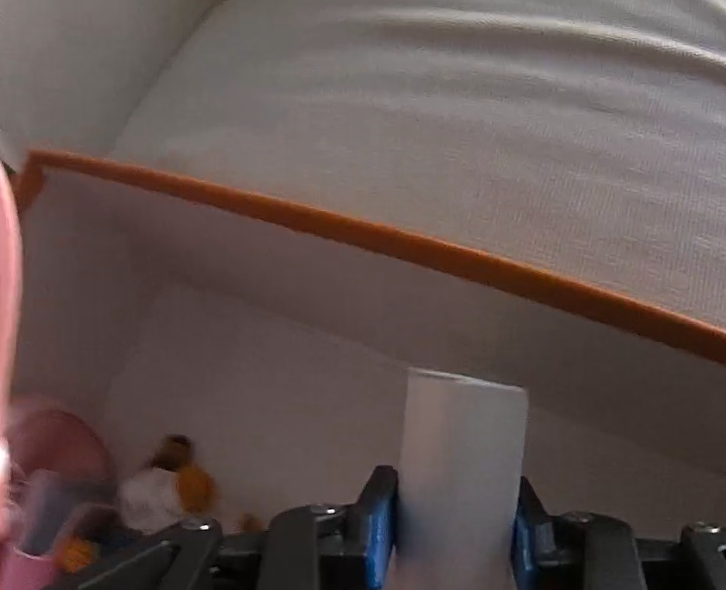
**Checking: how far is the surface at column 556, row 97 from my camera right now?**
Around 265 millimetres.

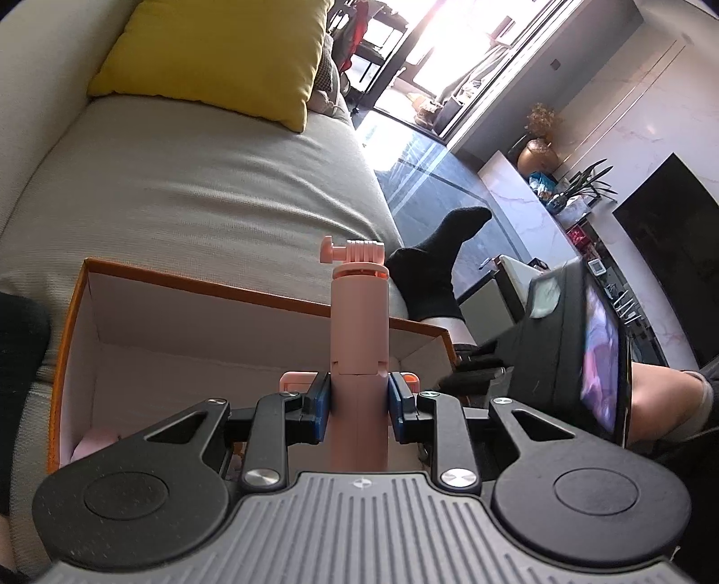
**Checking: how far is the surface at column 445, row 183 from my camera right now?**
Around 2078 millimetres.

